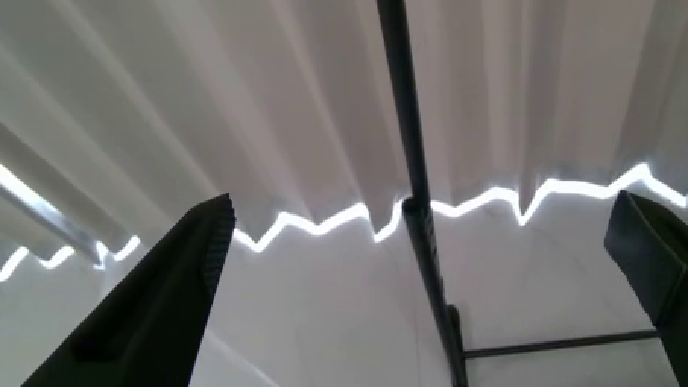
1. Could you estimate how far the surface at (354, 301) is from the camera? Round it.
It's 51 inches away.
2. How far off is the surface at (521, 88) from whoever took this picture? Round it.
Looks like 43 inches.
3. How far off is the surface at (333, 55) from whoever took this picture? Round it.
41 inches or so.
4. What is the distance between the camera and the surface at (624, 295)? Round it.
45 inches.
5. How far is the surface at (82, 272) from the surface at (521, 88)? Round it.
approx 54 inches
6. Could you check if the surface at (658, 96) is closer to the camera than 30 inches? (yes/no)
no
